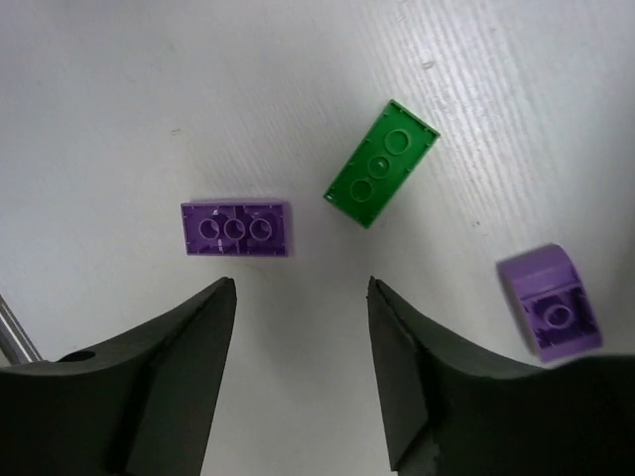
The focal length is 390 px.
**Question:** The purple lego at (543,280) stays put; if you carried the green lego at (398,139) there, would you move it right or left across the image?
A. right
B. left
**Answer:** A

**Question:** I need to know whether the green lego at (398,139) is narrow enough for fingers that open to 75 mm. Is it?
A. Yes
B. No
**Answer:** A

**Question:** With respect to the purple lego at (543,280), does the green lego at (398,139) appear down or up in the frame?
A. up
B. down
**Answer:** A

